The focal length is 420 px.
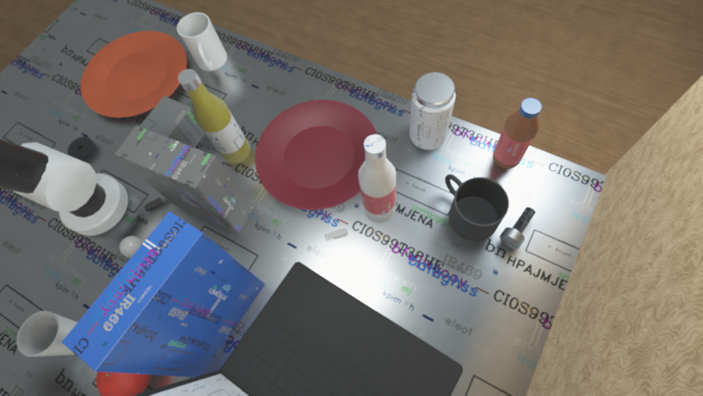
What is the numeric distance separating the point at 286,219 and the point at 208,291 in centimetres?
24.8

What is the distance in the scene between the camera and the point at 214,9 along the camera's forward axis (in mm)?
2209

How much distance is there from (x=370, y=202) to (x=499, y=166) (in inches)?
11.04

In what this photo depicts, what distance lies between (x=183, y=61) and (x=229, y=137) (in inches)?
12.44

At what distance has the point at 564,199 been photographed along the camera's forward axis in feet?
2.545

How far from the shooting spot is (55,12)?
231.0cm

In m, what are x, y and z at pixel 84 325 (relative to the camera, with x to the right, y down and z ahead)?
(-0.300, 0.143, 0.477)

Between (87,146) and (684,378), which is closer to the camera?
(684,378)

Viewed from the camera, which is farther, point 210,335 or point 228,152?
point 228,152

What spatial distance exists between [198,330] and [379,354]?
0.281m

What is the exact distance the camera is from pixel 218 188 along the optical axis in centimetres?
68.6

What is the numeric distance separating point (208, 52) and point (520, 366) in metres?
0.863

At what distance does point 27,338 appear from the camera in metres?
0.676

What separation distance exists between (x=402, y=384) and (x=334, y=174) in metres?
0.394

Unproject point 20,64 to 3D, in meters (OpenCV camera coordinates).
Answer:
(-0.812, -0.328, 1.043)

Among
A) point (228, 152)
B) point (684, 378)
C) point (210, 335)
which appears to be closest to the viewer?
point (684, 378)

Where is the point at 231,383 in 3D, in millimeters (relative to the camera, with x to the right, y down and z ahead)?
(-190, 295, 675)

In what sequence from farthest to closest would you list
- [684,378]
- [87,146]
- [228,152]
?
[87,146] → [228,152] → [684,378]

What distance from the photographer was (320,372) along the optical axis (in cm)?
68.0

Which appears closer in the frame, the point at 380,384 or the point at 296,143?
the point at 380,384

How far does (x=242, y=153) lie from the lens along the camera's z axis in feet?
2.798

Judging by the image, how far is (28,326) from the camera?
677mm

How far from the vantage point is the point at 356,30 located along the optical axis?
2060mm
